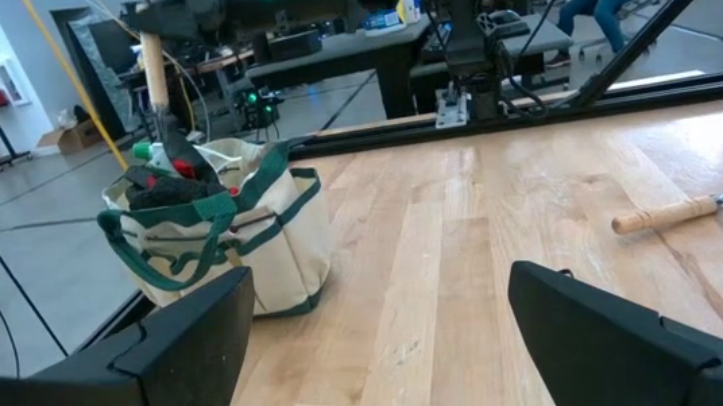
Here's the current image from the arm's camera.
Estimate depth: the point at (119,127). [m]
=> 4.745 m
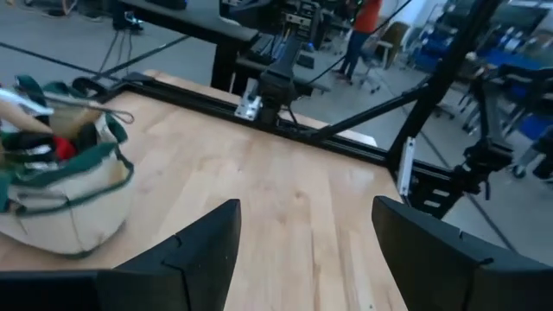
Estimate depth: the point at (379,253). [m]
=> 0.490 m
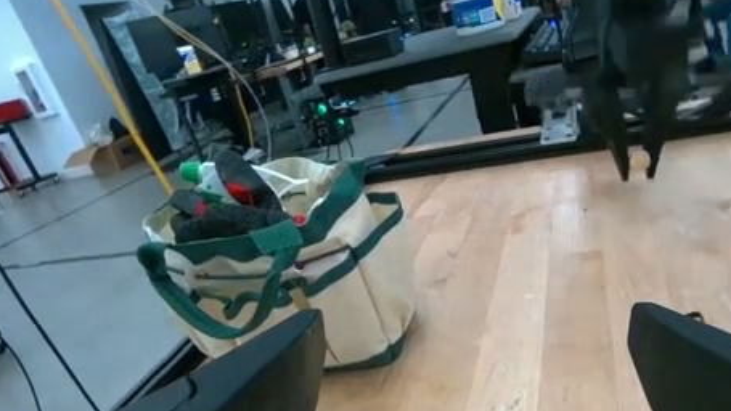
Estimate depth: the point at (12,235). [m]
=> 4.850 m
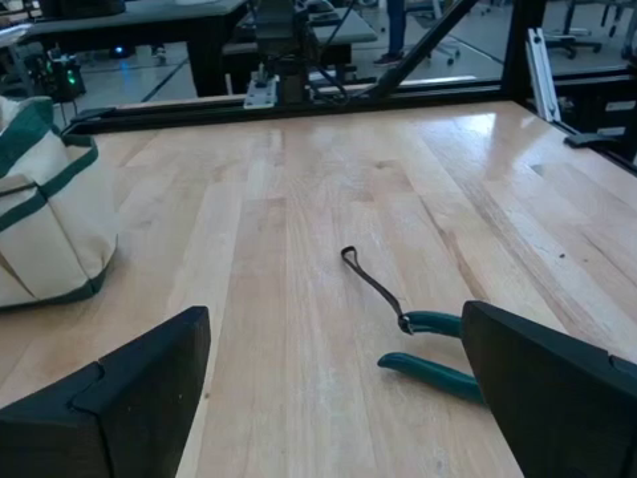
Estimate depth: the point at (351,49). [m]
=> 0.968 m
